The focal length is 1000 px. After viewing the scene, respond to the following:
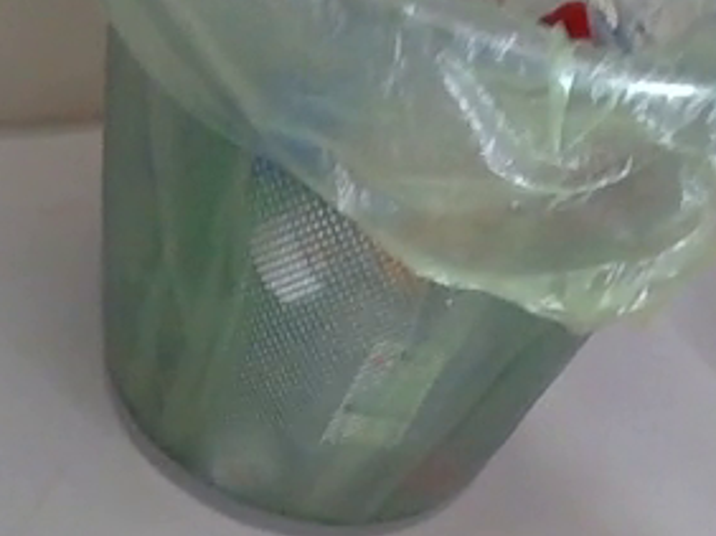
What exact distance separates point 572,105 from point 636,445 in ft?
1.136

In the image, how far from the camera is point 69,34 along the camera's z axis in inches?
23.62

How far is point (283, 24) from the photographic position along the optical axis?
24.5 cm

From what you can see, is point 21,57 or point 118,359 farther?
point 21,57

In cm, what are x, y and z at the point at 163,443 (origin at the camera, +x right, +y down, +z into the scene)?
(-8.7, 7.8, 44.2)

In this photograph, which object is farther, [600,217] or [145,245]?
[145,245]

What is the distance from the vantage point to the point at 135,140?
0.354 m

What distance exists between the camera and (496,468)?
0.513m

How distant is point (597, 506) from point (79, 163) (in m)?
0.349

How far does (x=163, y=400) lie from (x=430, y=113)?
0.715 feet

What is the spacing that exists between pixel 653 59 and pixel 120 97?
0.609 feet

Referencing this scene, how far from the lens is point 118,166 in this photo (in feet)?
1.241

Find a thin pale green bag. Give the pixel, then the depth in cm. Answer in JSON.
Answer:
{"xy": [587, 176], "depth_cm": 26.8}

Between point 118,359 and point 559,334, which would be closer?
point 559,334

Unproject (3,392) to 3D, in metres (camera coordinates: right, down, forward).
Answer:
(-0.166, 0.059, 0.468)

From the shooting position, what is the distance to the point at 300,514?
443 mm

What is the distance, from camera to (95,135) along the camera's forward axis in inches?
24.11

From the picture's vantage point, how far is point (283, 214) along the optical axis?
1.016 feet
